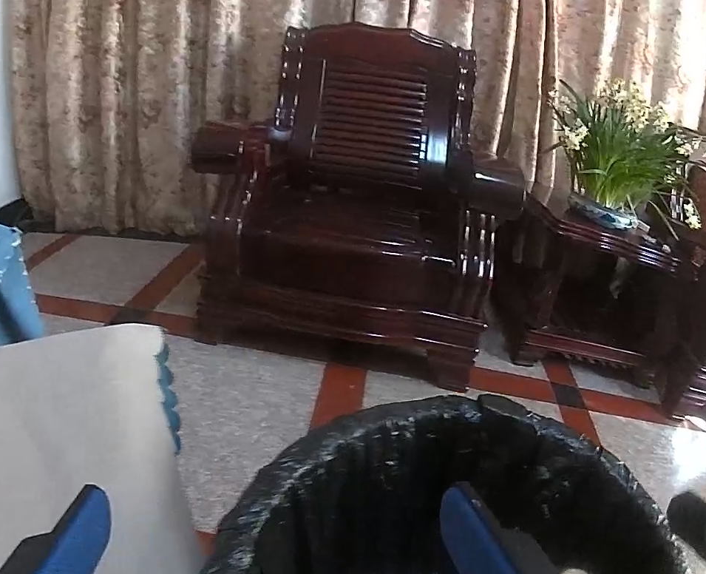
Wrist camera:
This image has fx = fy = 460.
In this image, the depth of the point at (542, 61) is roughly 1.53 meters.
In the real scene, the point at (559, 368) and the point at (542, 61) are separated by 1.16 meters, point to point.
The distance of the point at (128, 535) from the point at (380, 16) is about 1.77 meters.
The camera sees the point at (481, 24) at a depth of 1.52 meters.
